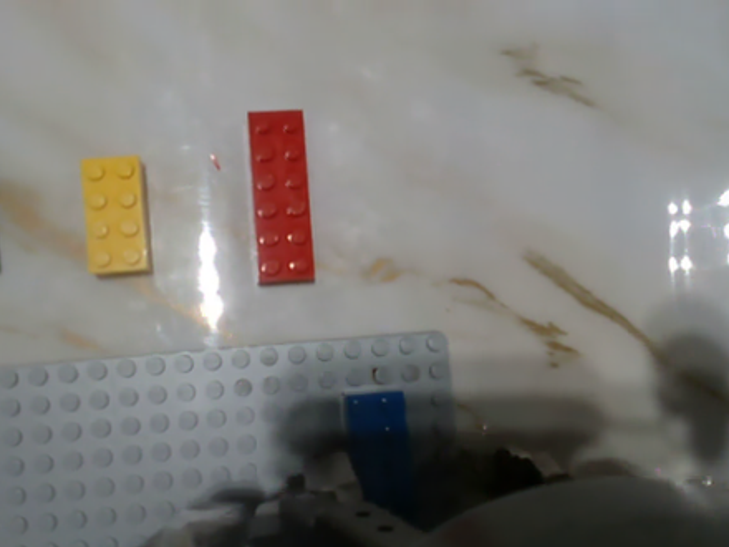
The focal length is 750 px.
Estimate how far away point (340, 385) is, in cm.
21.5
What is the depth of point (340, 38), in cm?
22.4
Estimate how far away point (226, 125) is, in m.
0.221
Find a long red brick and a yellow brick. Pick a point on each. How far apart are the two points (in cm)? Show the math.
Long red brick: pixel (275, 174), depth: about 21.4 cm
Yellow brick: pixel (113, 214), depth: about 20.8 cm
Difference across the image: about 4.7 cm
Depth difference = 21.4 - 20.8 = 0.6 cm
Straight-line distance = sqrt(difference across the image^2 + depth difference^2) = sqrt(4.7^2 + 0.6^2) = 4.7 cm
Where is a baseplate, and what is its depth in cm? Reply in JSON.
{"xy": [2, 464], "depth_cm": 20.8}
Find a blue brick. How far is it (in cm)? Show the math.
Pixel: (378, 426)
Opposite edges: (351, 461), (412, 454)
Size in the image = sqrt((412 - 351)^2 + (461 - 454)^2) = 61 px
Actual size: about 1.7 cm
Depth = focal length * actual size / size in the image = 750 * 1.7 / 61 = 20.9 cm
